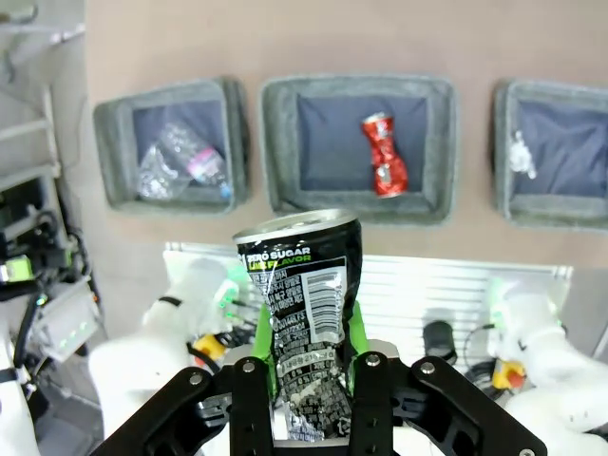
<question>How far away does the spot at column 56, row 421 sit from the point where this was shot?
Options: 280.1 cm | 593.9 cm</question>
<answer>280.1 cm</answer>
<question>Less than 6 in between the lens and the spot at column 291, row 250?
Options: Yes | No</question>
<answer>Yes</answer>
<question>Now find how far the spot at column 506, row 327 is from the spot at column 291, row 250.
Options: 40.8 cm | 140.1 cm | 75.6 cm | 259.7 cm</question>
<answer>75.6 cm</answer>
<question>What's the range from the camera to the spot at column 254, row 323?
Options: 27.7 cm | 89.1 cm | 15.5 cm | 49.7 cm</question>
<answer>89.1 cm</answer>
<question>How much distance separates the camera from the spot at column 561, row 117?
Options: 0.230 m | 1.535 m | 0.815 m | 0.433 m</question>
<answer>0.433 m</answer>
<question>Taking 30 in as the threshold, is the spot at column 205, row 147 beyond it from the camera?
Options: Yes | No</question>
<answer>No</answer>
